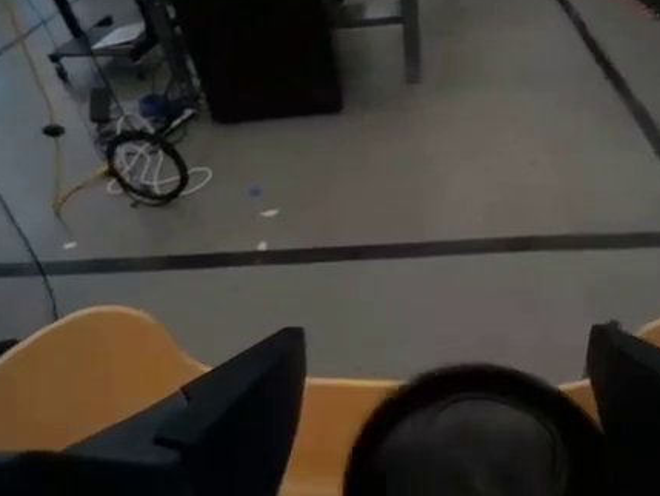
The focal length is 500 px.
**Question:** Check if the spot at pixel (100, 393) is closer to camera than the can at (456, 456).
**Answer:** no

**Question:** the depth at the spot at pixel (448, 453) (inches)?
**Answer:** 3.9 inches

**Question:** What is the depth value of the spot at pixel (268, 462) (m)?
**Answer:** 0.086 metres

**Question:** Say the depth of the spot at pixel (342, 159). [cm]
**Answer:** 204.5 centimetres

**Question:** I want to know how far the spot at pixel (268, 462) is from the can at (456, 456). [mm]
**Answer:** 39 millimetres

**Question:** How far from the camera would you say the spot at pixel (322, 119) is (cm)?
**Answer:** 231.7 centimetres

